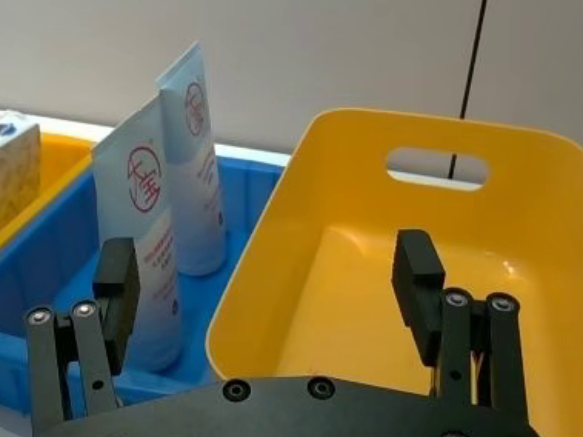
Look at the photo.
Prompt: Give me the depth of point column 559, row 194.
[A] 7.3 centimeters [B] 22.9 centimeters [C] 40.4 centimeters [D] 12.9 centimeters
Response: C

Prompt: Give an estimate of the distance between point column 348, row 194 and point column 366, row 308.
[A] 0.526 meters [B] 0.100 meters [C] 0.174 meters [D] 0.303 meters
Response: B

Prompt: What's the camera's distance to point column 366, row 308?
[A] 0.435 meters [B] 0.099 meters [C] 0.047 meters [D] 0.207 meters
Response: A

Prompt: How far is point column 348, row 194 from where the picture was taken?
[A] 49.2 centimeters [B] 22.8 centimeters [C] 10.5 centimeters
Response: A

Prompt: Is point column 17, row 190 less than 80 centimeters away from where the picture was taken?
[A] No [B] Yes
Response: B

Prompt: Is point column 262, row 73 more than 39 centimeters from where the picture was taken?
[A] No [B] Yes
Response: B

